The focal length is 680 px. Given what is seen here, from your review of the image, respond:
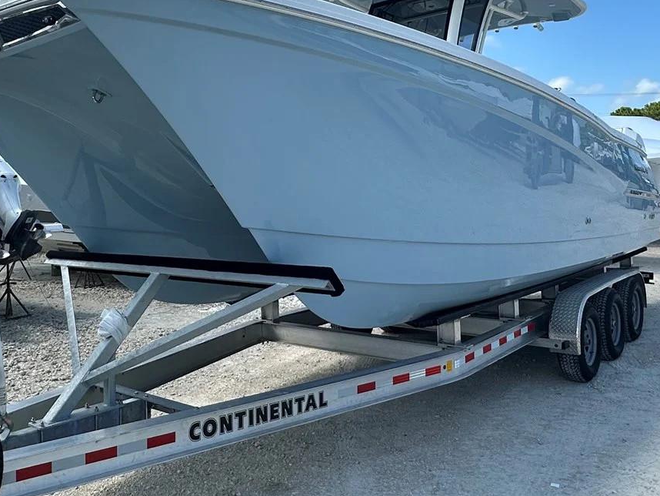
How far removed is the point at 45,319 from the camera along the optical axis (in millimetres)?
7904

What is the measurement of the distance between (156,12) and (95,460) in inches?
68.1

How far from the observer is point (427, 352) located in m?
4.31

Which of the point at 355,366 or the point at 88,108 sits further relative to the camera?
the point at 355,366

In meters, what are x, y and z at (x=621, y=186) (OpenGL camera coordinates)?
(2.53, 0.56, -6.19)

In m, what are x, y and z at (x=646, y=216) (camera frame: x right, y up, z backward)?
(3.26, 0.36, -7.40)

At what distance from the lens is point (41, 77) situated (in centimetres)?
301

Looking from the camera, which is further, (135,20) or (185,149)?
(185,149)

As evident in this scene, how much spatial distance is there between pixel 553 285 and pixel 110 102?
169 inches

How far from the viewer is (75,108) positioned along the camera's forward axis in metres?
3.21

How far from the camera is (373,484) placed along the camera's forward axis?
3.61m

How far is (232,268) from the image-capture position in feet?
10.4

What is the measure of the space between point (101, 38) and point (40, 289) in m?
8.86

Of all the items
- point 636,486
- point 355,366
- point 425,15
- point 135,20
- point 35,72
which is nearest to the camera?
point 135,20

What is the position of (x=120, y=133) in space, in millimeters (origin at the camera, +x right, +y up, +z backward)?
(-1062, 579, -3346)

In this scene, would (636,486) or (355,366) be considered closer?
(636,486)

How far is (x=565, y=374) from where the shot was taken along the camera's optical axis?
5400mm

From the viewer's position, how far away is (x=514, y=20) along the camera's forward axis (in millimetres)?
5573

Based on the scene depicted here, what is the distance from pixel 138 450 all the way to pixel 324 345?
2076 mm

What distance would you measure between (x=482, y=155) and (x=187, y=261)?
1.66 metres

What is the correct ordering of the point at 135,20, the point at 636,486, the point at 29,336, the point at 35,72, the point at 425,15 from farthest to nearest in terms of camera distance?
the point at 29,336 → the point at 425,15 → the point at 636,486 → the point at 35,72 → the point at 135,20

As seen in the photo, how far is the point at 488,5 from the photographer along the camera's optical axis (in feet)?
15.8

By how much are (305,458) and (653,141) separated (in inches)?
619
